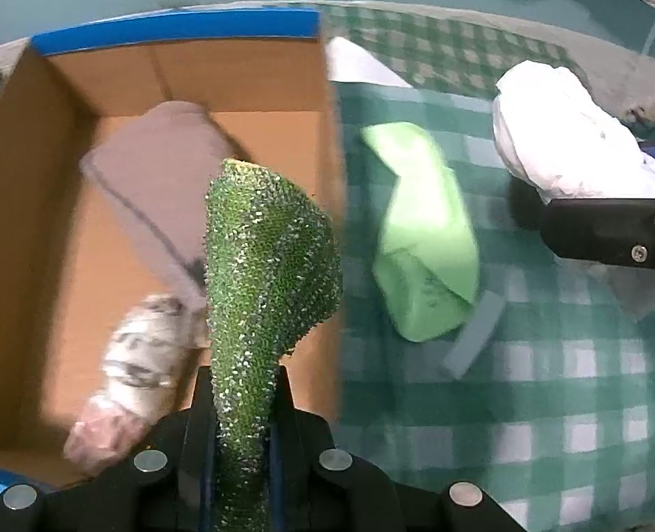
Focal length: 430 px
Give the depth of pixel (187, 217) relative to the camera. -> 0.263 m
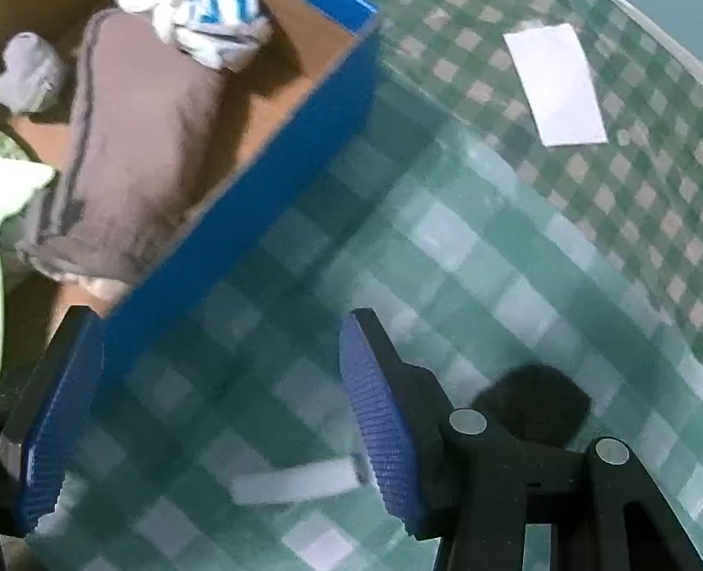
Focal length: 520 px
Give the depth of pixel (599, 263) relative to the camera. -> 0.308 m
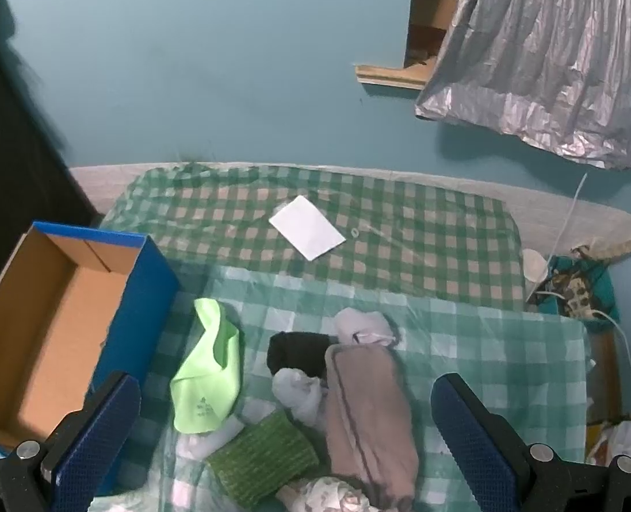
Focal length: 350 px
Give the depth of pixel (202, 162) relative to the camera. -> 1.011 m
